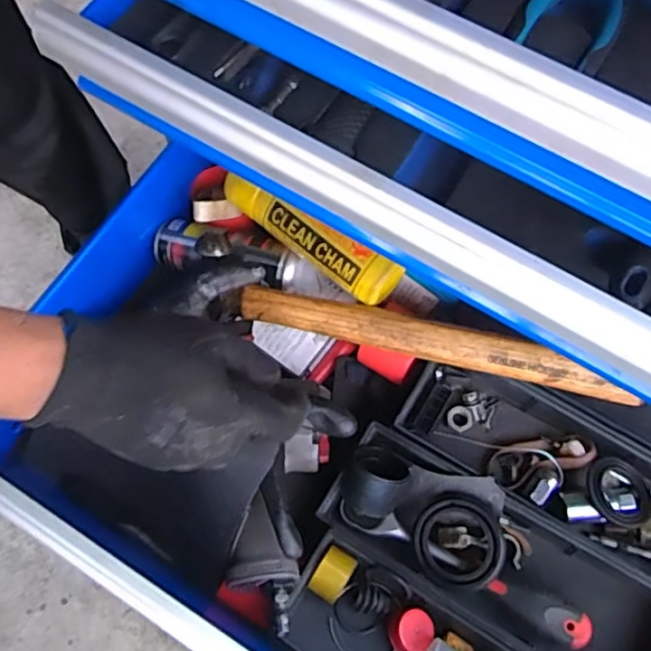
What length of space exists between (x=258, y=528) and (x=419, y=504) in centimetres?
13.7

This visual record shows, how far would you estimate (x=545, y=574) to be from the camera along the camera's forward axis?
49.8 centimetres

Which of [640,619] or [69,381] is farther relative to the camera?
[640,619]

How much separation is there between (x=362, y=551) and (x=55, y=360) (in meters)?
0.308

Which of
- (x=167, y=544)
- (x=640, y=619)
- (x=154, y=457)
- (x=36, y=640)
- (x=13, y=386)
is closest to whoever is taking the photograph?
(x=13, y=386)

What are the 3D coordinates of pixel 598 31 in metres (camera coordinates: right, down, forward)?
(0.137, -0.148, 0.314)

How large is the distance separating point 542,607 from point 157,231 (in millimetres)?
468

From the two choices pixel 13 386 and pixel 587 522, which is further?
pixel 587 522

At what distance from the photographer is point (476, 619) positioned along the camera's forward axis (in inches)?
19.21

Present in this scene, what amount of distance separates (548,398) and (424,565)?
0.175 metres

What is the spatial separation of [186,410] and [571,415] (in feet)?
1.132

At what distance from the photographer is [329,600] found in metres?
0.498

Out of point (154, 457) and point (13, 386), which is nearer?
point (13, 386)

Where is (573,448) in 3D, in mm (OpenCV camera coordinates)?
(207, 102, 521)

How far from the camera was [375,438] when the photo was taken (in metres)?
0.540

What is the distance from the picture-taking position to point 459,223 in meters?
0.328

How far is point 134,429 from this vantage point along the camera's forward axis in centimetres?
34.3

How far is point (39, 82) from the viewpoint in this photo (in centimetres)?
62.4

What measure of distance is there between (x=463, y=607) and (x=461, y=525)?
61 millimetres

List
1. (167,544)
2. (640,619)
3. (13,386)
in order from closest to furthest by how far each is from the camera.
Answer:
(13,386) < (640,619) < (167,544)

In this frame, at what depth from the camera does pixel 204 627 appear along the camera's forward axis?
405 millimetres

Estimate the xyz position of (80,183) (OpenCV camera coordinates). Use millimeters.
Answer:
(-329, -191, 840)

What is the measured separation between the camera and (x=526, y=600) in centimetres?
47.4
